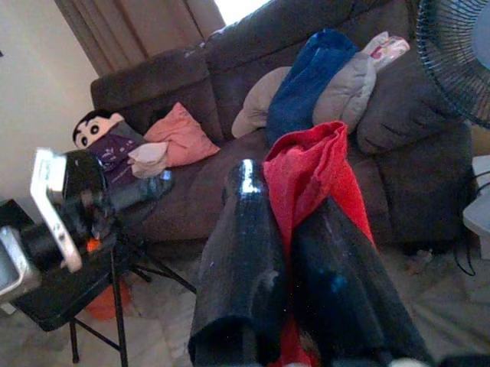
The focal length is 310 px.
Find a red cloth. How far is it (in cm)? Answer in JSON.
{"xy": [307, 168], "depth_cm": 6.8}
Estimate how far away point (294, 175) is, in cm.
6.7
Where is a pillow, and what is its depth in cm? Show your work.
Position in the image: (342, 101)
Opposite edges: (328, 83), (367, 102)
Size in the image = √((367 - 328)² + (102 - 83)²) = 43 px
True size ≈ 12.0 cm
Depth = focal length · true size / size in the image = 310 · 12.0 / 43 = 86.5 cm
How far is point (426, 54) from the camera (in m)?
0.51
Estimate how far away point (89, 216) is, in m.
0.26
